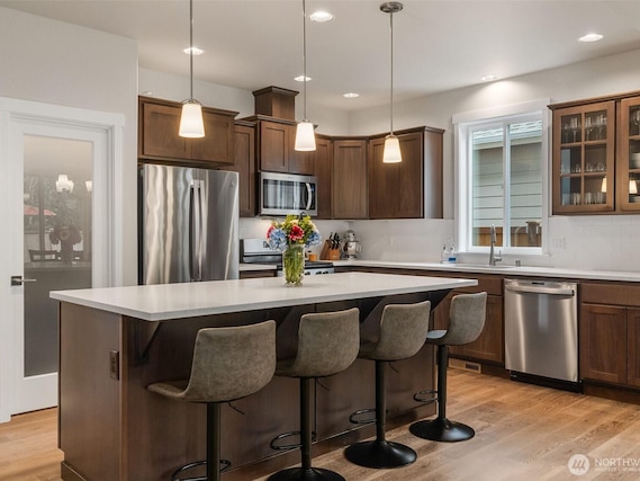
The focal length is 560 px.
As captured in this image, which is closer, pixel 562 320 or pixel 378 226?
pixel 562 320

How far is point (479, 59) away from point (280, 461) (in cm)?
376

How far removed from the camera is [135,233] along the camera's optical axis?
4467 mm

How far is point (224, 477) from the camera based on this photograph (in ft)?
9.15

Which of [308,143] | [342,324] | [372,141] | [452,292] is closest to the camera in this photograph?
[342,324]

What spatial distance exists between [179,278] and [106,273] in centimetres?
58

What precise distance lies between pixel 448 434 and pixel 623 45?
344 cm

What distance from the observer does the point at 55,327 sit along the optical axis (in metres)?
4.13

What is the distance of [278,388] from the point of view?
9.97 feet

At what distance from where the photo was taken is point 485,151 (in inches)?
234

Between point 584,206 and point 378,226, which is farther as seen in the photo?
point 378,226

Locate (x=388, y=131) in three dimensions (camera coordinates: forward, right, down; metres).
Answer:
(6.76, 0.82, -1.30)

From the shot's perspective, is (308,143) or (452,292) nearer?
(308,143)

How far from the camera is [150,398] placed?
8.26ft

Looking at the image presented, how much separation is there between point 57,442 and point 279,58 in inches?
136

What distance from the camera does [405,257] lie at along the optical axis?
652 centimetres

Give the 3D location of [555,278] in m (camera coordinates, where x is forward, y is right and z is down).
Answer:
(4.62, 1.91, 0.31)

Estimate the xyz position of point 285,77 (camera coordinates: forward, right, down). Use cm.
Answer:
(557, -34, -161)

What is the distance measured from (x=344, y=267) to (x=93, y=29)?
3.40m

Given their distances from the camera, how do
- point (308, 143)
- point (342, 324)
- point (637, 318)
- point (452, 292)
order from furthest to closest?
point (452, 292), point (637, 318), point (308, 143), point (342, 324)

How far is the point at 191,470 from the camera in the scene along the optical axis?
2.66 meters

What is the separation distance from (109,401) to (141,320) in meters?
0.41

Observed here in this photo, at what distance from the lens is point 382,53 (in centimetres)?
486
